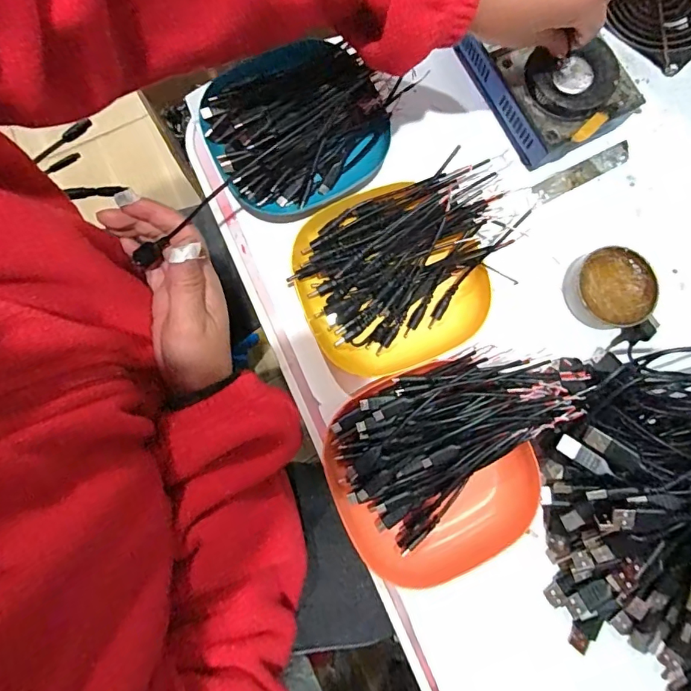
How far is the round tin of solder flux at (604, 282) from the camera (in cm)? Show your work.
Edges: (561, 287), (659, 287)
True size: about 7.8 cm
Apparent size = 659 - 561 = 98 px
Focal length: about 480 px
Depth = focal length * true size / apparent size = 480 * 7.8 / 98 = 38.2 cm
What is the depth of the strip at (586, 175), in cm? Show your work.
Edges: (534, 196), (628, 148)
True size: about 9.2 cm
Apparent size = sqrt((628 - 534)^2 + (196 - 148)^2) = 106 px
Depth = focal length * true size / apparent size = 480 * 9.2 / 106 = 41.7 cm
